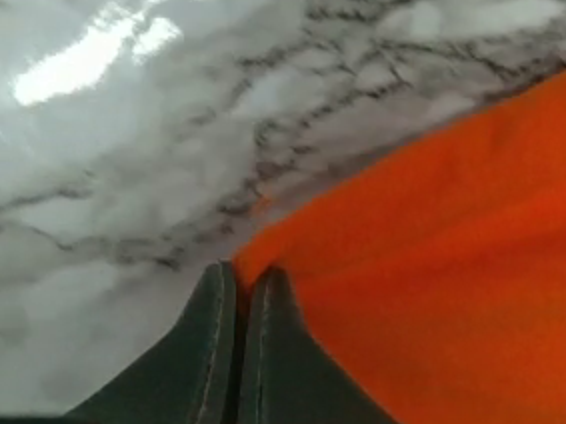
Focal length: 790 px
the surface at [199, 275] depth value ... 18.3cm
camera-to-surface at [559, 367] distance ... 18.8cm
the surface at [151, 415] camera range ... 8.1cm
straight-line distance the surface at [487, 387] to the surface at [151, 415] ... 12.5cm
